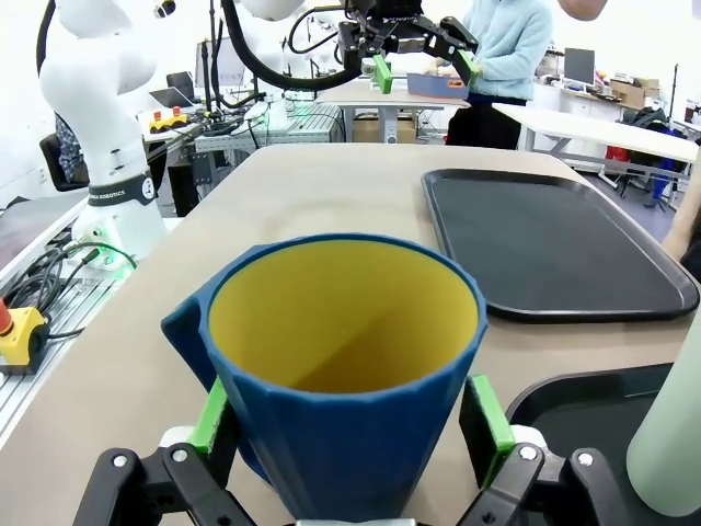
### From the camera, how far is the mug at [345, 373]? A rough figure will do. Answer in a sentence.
Relative to the camera, the mug at [345, 373] sits at a depth of 15cm.

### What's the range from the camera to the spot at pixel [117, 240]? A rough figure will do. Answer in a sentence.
From the lens, the spot at pixel [117, 240] is about 59cm away.

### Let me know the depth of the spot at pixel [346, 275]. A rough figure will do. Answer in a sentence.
In camera coordinates, the spot at pixel [346, 275] has a depth of 13cm.

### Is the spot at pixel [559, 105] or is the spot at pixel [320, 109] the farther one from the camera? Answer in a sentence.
Comparing the spot at pixel [559, 105] with the spot at pixel [320, 109], the object at greater depth is the spot at pixel [559, 105].

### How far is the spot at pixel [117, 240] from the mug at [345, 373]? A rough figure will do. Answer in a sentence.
From the spot at pixel [117, 240] to the mug at [345, 373] it is 60cm.

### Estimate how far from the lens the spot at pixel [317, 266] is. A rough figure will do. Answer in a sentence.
By my estimate, the spot at pixel [317, 266] is 13cm from the camera.

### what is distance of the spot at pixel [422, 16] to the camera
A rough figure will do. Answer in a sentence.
Relative to the camera, the spot at pixel [422, 16] sits at a depth of 38cm.

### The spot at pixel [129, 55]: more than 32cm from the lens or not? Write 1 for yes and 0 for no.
1

